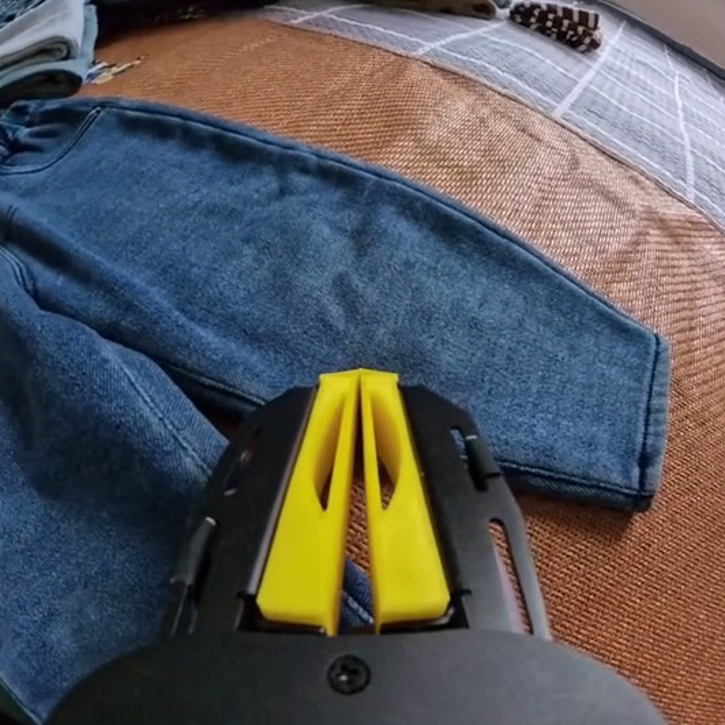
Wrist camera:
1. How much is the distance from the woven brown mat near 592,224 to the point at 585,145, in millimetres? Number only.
224
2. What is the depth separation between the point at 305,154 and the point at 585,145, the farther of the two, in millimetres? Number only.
135
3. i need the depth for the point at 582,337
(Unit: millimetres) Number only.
319
